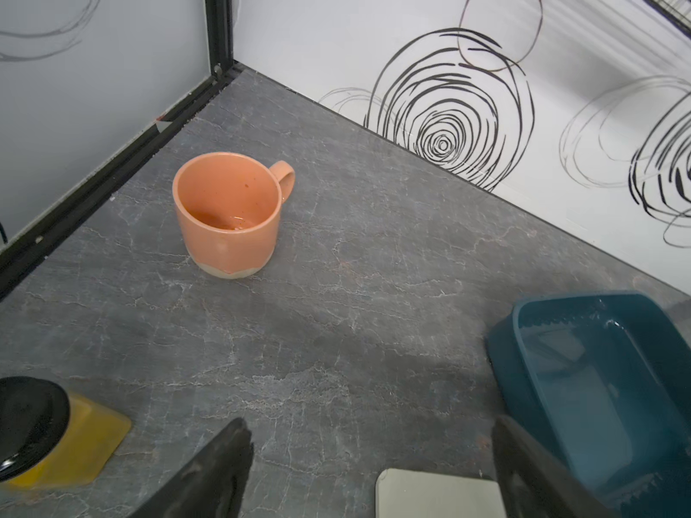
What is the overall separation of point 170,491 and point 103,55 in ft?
1.491

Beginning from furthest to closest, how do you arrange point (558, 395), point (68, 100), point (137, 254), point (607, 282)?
point (607, 282) → point (558, 395) → point (68, 100) → point (137, 254)

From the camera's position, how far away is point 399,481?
0.884ft

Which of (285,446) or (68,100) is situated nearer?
(285,446)

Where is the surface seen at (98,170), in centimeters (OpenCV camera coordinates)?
(-31.7, -10.7, 40.4)

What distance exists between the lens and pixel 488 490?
290 millimetres

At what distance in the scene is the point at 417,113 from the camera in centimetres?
54.6

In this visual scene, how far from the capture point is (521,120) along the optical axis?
19.82 inches

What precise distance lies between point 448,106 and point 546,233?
0.309 meters

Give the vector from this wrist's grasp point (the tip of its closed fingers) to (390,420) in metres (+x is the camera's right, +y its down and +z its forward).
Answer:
(0.040, 0.108, 0.205)

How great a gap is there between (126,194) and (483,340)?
0.468 m

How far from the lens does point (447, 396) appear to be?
33.0cm

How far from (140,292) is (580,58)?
65.7cm

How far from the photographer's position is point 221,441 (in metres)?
0.083

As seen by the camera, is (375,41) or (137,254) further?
(375,41)

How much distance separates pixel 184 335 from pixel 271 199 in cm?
14.8

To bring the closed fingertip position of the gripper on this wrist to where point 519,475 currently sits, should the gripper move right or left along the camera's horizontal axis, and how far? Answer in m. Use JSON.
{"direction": "right", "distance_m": 0.039}

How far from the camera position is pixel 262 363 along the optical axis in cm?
29.5

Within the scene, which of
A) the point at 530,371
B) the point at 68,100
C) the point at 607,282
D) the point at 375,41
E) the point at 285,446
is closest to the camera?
the point at 285,446

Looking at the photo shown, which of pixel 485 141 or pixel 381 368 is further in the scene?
pixel 485 141

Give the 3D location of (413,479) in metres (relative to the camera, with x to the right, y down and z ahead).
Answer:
(0.067, 0.200, 0.273)

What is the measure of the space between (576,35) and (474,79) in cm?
14.5

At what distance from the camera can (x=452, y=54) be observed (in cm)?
46.8

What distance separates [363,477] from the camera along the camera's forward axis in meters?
0.268

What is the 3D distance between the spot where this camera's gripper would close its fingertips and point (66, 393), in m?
0.181

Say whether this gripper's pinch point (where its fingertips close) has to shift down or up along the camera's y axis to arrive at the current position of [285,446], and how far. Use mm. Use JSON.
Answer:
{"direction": "down", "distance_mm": 107}

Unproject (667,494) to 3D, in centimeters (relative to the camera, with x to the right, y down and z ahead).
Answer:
(40.5, 27.6, 32.3)
